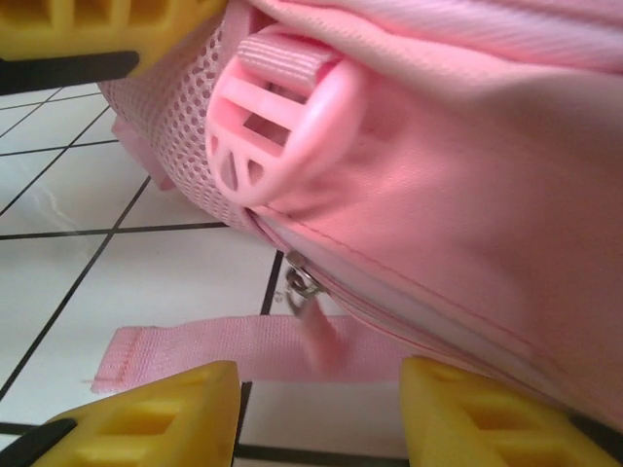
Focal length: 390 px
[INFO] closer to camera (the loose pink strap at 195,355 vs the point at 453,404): The point at 453,404
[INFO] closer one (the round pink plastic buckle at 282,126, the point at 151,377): The round pink plastic buckle at 282,126
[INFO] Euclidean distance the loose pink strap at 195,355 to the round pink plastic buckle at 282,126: 10.1 cm
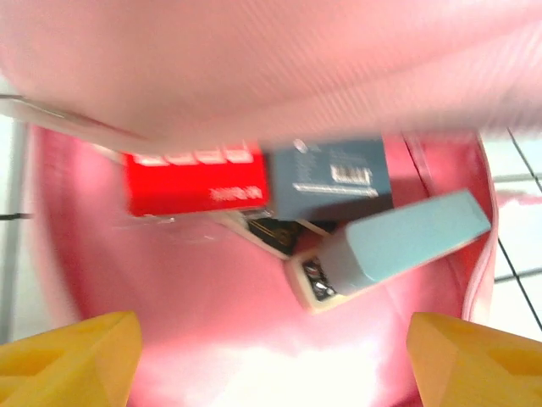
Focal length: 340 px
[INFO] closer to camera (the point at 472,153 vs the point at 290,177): The point at 290,177
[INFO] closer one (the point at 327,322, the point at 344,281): The point at 344,281
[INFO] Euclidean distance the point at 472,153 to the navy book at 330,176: 14.1 cm
